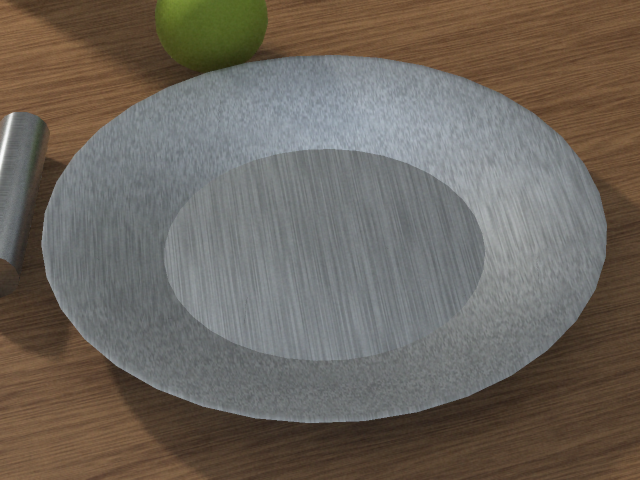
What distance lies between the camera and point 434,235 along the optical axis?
928mm

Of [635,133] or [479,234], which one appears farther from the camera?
[635,133]

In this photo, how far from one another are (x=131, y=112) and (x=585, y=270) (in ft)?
0.819

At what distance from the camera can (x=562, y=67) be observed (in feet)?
3.404

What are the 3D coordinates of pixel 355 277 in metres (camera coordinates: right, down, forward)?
(0.017, 0.018, 0.906)

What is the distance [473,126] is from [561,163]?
56 millimetres

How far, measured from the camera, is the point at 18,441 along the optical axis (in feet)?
2.738

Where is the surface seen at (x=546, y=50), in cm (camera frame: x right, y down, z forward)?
(12.4, -10.4, 105.0)

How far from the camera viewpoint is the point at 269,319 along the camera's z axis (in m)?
0.885

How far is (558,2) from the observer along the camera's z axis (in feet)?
3.559

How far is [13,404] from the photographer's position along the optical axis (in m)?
0.851

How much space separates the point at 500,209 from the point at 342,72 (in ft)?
0.410

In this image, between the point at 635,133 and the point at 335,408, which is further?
the point at 635,133

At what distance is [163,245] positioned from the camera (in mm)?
925

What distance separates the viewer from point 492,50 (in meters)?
1.051

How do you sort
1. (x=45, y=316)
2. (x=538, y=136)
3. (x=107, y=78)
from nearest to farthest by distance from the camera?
1. (x=45, y=316)
2. (x=538, y=136)
3. (x=107, y=78)

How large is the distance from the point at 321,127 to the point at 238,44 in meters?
0.066

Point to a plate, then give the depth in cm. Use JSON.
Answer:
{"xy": [324, 238], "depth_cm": 92.7}
